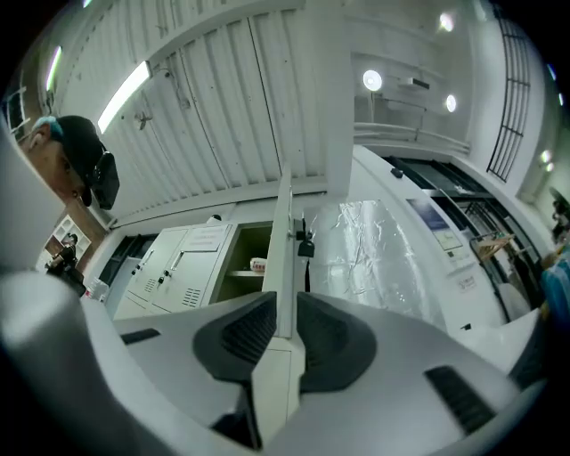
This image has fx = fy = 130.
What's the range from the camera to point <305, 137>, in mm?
1239 mm.

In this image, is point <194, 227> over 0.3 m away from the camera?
yes

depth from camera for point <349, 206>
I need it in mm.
639 mm from the camera.

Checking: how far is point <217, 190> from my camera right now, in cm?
I'd estimate 174.1 cm.

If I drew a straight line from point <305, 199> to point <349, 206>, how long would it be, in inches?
Around 33.8 in, point to point.

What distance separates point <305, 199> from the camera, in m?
Estimated at 1.468 m.

